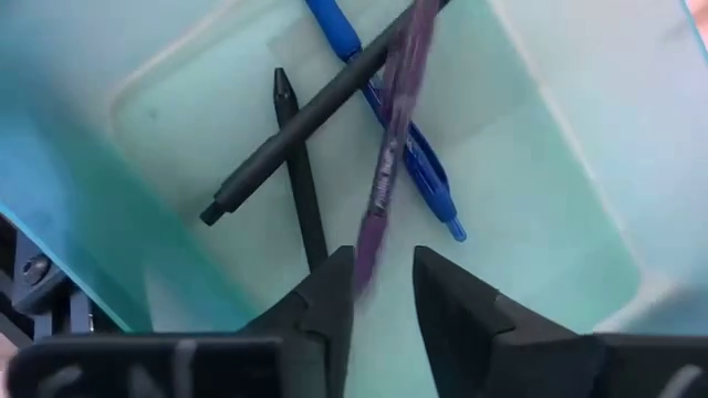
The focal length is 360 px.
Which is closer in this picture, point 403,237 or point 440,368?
point 440,368

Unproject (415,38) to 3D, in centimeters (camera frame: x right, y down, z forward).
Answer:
(2.2, -6.1, 13.3)

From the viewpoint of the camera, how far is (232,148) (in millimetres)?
160

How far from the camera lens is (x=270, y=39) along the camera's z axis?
153 millimetres

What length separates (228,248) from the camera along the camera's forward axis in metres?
0.168

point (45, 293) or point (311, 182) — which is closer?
point (45, 293)

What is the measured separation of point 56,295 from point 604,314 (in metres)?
0.246

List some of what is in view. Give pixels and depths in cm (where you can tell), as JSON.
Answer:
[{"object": "blue pen", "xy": [426, 181], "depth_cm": 16.4}, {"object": "black pen", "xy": [299, 122], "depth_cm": 14.5}, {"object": "blurred purple pen", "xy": [389, 155]}]

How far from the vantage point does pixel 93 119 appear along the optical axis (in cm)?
15.1

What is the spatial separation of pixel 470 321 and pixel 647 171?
17.8 centimetres

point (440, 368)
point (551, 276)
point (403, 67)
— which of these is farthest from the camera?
point (551, 276)

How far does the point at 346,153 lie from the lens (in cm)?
16.6

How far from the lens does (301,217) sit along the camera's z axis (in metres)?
0.161

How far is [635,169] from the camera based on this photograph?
0.182 meters

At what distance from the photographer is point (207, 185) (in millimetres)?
162

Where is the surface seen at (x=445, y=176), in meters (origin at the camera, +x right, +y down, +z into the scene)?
(0.041, -0.012, 0.168)

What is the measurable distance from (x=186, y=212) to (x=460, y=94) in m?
0.138

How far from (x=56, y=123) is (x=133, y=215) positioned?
1.84 inches
